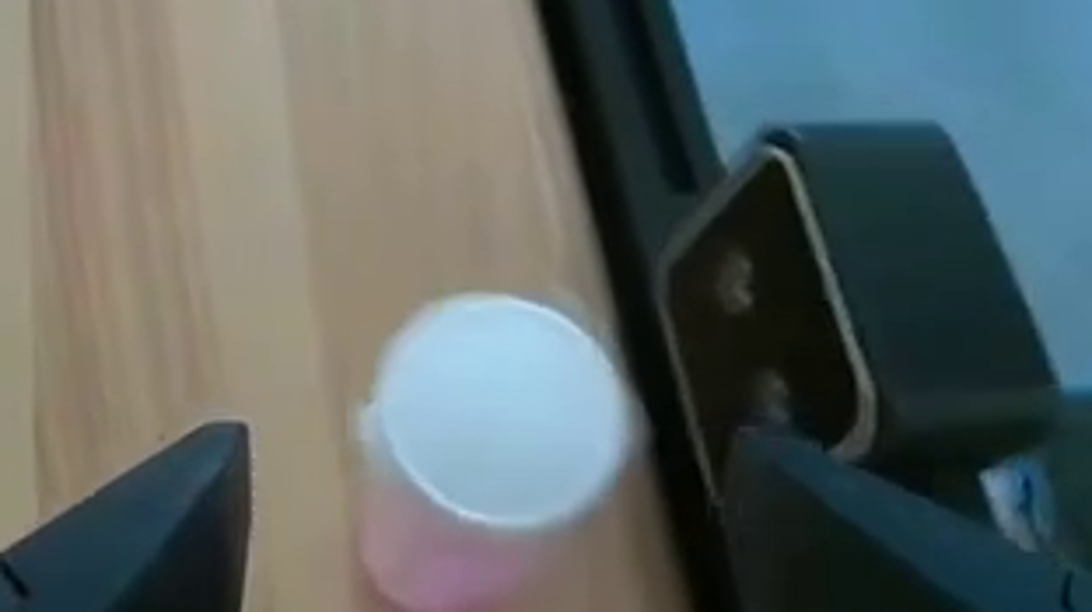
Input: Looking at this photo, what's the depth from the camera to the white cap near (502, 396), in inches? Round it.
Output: Roughly 5 in
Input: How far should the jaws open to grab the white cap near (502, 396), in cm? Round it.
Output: Roughly 3 cm
